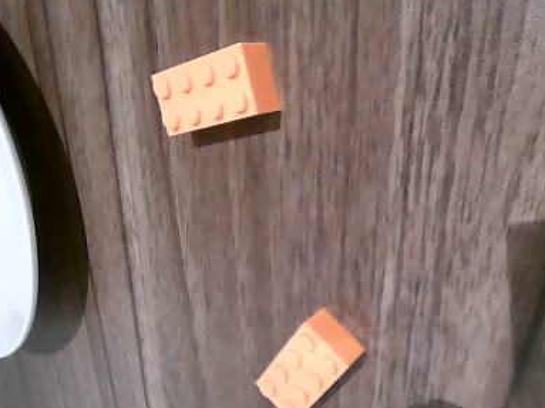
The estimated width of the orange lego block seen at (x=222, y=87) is 1.6 cm.
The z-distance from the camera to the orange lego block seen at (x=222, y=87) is 12.1 cm.
